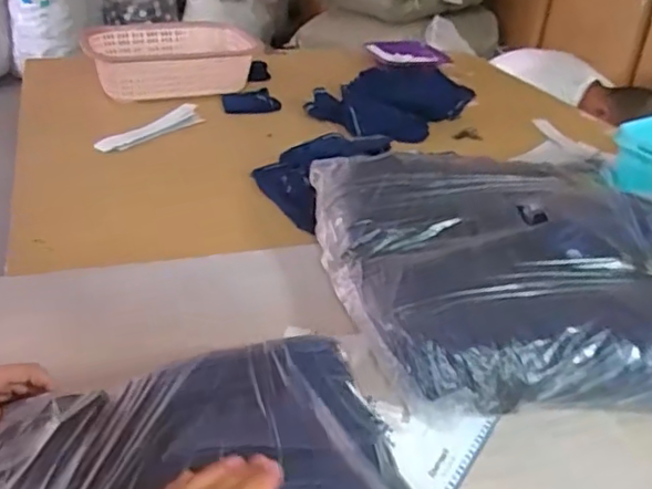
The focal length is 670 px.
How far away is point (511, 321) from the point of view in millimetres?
663

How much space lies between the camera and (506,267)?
737 millimetres

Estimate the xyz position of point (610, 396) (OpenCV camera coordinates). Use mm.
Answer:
(259, 139, 674)

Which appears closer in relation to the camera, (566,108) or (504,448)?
(504,448)

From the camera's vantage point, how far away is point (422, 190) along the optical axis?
0.860 m

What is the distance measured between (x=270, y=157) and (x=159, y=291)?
1.276 ft

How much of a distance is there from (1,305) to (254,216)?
0.443m

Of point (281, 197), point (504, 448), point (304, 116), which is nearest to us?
point (504, 448)

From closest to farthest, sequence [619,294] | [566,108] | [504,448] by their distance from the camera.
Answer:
[504,448] < [619,294] < [566,108]

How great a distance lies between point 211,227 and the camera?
1.073 meters

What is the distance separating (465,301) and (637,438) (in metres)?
0.204

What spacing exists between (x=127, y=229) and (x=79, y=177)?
0.132 m

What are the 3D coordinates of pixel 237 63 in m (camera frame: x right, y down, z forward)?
(-0.195, -0.395, 1.435)

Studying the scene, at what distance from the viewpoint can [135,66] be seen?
1315mm

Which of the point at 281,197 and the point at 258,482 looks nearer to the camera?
the point at 258,482

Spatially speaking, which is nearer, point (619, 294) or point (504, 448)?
point (504, 448)

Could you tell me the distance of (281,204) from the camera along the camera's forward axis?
104.4 centimetres

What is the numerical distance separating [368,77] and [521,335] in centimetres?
95.6

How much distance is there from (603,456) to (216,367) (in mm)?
370

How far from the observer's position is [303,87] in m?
1.690

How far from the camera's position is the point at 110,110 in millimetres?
1353

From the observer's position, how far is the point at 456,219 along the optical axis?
2.682 ft

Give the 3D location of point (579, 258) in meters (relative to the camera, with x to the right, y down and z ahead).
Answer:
(0.264, 0.013, 0.759)
